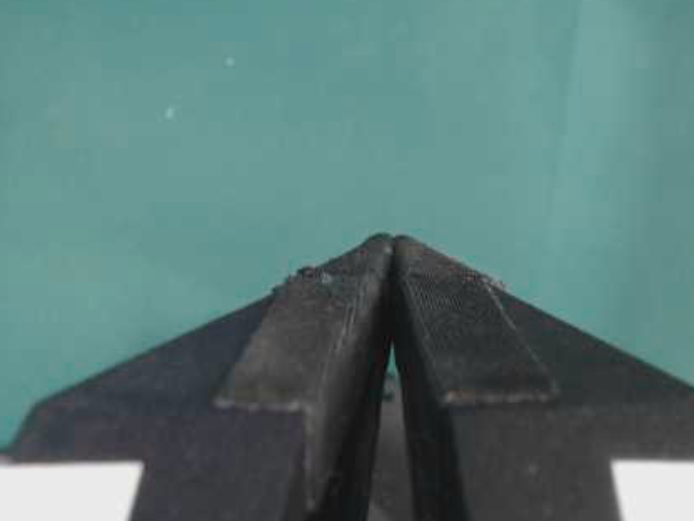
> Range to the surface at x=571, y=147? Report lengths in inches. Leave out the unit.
12.9
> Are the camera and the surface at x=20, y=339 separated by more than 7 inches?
Yes.
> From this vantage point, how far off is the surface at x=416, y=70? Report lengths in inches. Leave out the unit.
12.7
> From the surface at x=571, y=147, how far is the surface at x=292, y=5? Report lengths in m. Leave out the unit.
0.096
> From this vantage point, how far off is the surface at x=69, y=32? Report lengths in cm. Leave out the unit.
31.5
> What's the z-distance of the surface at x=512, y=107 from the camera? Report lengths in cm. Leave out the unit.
32.5
